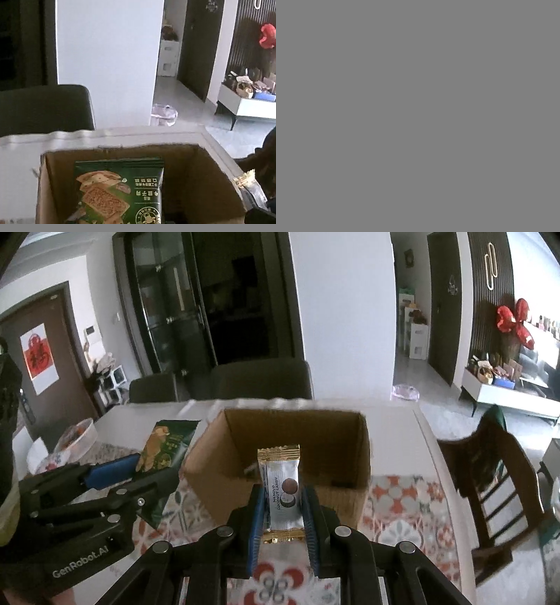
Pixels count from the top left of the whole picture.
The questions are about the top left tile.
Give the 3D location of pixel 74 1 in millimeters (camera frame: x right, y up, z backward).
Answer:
(-316, 612, -1133)

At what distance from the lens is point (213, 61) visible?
2.725 metres

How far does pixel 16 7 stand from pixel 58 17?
0.366 metres

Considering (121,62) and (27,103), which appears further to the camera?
(121,62)

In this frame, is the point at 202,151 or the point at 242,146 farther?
the point at 242,146

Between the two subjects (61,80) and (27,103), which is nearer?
(27,103)

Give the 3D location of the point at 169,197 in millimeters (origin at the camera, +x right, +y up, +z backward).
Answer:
(57, -143, -378)

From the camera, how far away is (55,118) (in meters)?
0.634

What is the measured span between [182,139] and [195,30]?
2843 millimetres

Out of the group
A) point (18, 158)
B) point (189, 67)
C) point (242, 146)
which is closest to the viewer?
point (18, 158)

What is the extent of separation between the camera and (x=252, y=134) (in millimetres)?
2349

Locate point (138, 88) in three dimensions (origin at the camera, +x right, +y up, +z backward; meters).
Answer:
(0.007, 0.150, -1.478)

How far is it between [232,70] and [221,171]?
2447 mm

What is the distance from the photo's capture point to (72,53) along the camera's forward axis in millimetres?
1259

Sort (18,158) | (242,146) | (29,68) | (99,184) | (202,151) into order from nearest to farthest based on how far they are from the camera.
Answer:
(99,184)
(202,151)
(18,158)
(29,68)
(242,146)

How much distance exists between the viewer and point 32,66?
136.5 centimetres

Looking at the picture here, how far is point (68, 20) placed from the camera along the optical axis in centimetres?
116.9

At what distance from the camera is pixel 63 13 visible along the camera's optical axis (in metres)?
1.141

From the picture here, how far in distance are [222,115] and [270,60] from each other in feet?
2.936

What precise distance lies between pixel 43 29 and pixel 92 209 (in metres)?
1.312

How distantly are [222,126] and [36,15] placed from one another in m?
2.035

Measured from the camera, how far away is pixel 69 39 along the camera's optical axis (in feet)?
4.002

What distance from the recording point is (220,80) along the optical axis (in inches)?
101.38
